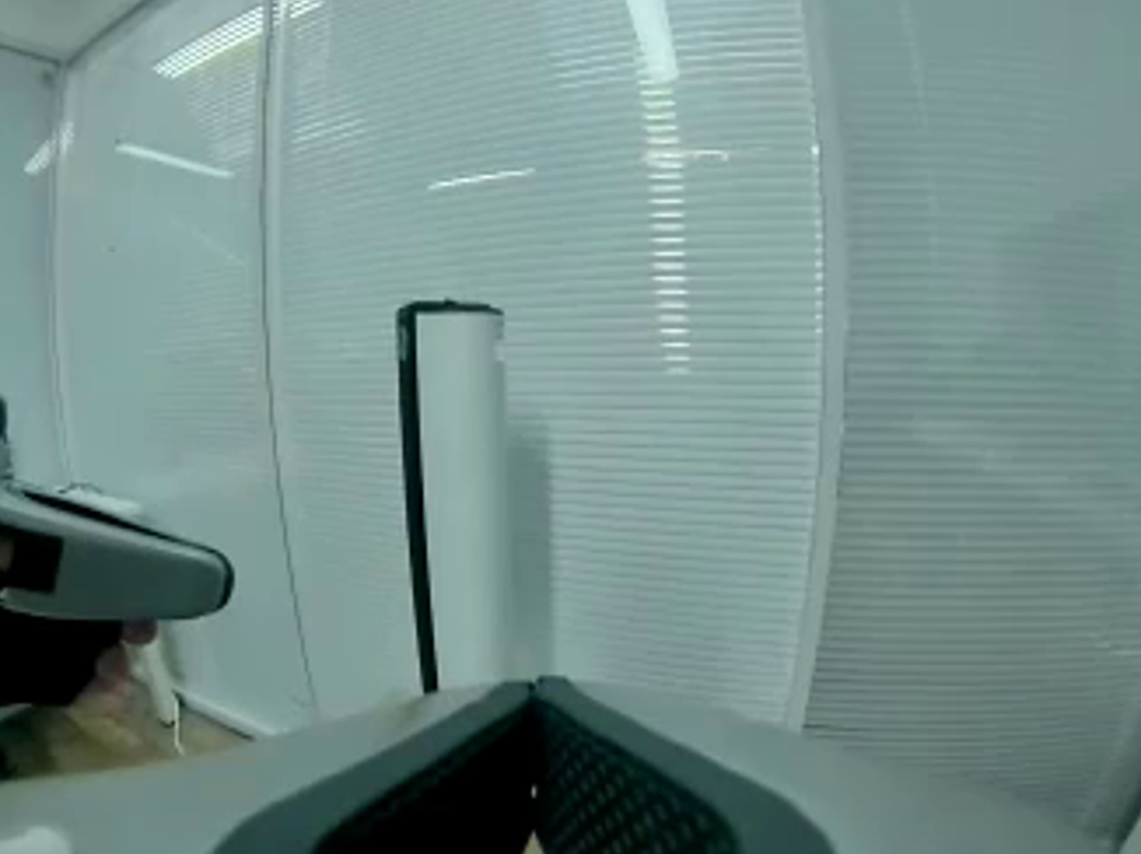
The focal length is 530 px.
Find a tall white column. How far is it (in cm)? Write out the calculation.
Pixel: (456, 491)
Edges: (408, 497), (509, 491)
Span in pixels = sqrt((509 - 408)^2 + (497 - 491)^2) = 101 px
Real span: about 14.3 cm
Depth = focal length * real span / span in pixels = 530 * 14.3 / 101 = 75.0 cm
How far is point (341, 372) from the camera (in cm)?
110.2
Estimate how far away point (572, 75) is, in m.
0.862
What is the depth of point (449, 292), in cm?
99.7
